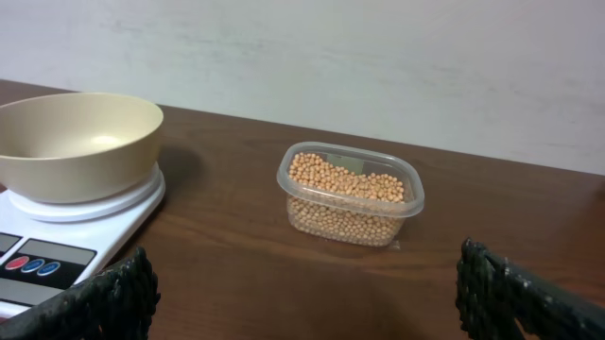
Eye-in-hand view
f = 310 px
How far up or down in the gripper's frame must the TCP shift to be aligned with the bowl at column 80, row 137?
Down by 1.9 inches
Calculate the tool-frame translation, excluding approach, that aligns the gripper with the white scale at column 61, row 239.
Left by 8.6 inches, down by 4.1 inches
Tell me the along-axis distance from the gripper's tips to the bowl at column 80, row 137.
11.0 inches
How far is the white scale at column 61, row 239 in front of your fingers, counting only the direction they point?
6.0 inches
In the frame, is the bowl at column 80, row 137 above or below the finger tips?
Above
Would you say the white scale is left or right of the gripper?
Left
